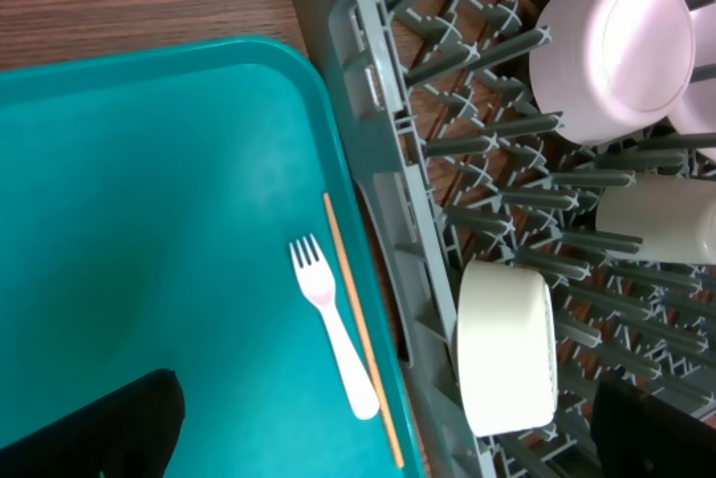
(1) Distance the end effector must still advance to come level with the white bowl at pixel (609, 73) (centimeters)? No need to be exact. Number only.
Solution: 22
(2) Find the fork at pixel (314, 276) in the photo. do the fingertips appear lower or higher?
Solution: lower
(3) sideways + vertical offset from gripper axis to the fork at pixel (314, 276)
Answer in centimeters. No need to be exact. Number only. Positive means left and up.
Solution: +5, -9
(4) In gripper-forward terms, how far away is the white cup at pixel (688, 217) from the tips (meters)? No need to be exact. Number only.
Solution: 0.20
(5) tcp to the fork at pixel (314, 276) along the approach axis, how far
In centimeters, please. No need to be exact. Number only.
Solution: 20
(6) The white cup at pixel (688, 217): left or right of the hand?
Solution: right
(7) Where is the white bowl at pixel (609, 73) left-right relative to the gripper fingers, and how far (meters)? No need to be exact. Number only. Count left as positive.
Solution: -0.14
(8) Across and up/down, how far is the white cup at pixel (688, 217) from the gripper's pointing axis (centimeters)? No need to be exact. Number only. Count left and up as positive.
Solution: -21, -4
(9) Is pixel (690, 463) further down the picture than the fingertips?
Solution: yes
